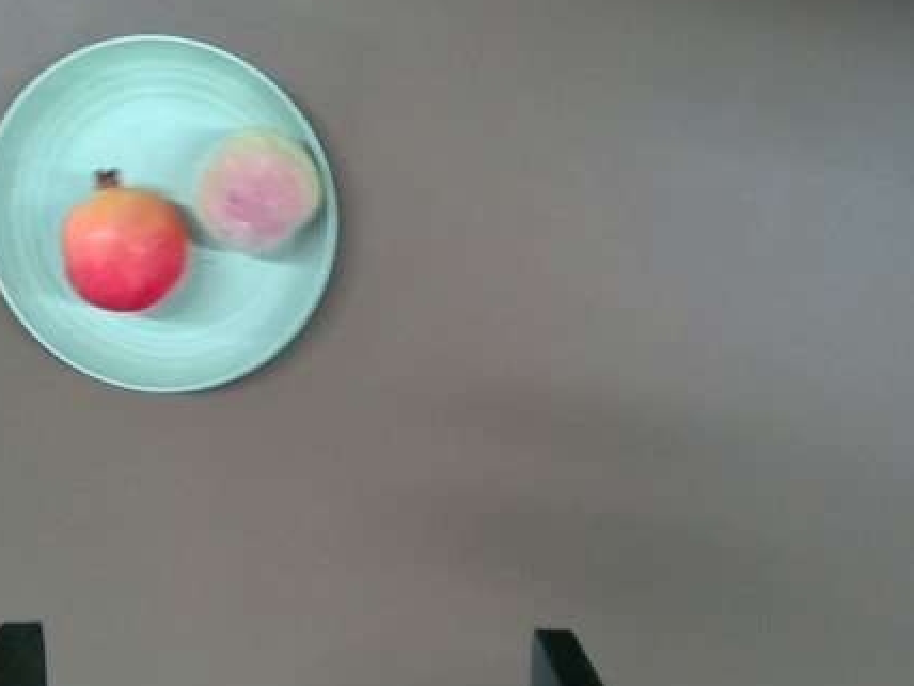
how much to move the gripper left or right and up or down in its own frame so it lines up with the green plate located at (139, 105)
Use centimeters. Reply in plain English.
Aligning the claw with the green plate located at (139, 105) in the gripper's own frame takes 12.3 cm left and 17.1 cm up.

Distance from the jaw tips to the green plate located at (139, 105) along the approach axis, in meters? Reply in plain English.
Depth-wise, along the approach, the green plate located at (139, 105) lies in front of the fingers by 0.396 m.

